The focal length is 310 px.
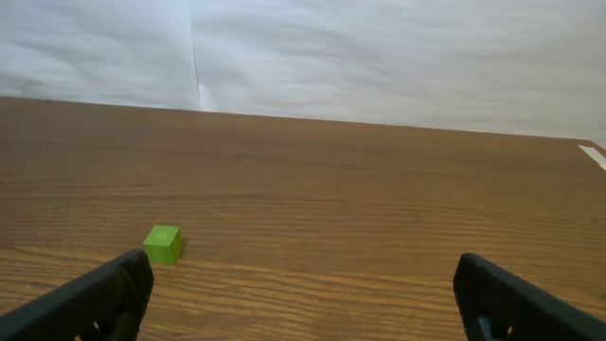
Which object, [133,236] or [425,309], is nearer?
[425,309]

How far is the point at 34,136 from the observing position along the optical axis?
0.52 meters

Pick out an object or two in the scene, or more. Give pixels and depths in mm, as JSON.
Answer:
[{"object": "white wall", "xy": [379, 57], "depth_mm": 566}]

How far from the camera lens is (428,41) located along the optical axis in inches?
21.45

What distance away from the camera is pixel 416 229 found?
0.37 meters

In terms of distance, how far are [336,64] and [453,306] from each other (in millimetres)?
444

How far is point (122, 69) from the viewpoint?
60.6cm

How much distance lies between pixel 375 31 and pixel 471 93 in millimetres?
222

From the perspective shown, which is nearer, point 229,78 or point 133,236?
point 133,236

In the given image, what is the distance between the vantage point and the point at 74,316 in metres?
0.07

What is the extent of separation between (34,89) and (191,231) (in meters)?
0.57

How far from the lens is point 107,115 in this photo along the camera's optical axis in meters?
0.60

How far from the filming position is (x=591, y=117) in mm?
603

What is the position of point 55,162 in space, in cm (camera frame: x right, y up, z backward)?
(-36.4, 1.7, -45.5)

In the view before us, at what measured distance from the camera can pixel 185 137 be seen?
54.1 centimetres

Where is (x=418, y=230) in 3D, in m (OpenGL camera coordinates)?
(0.142, -0.069, -0.373)

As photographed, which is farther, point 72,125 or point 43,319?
point 72,125

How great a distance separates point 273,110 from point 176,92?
0.20 metres
